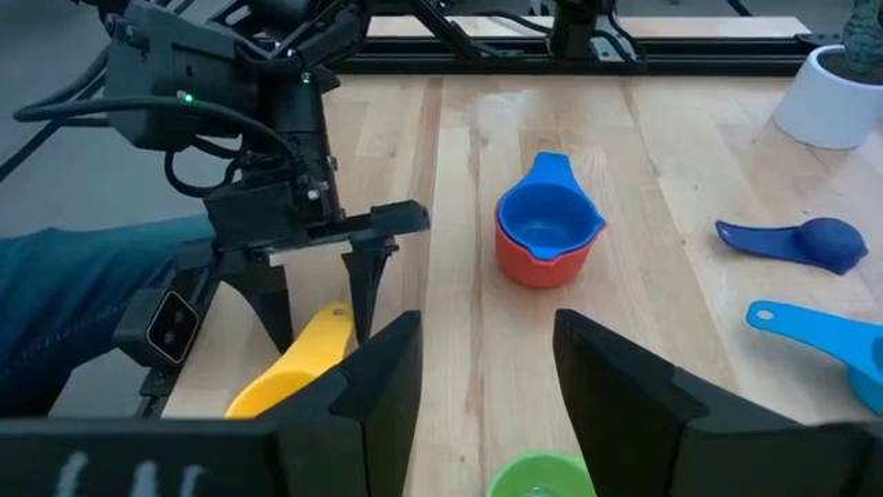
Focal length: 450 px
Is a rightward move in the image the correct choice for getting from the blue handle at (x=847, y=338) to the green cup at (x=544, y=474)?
No.
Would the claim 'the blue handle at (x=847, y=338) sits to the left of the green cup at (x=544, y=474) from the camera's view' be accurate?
No.
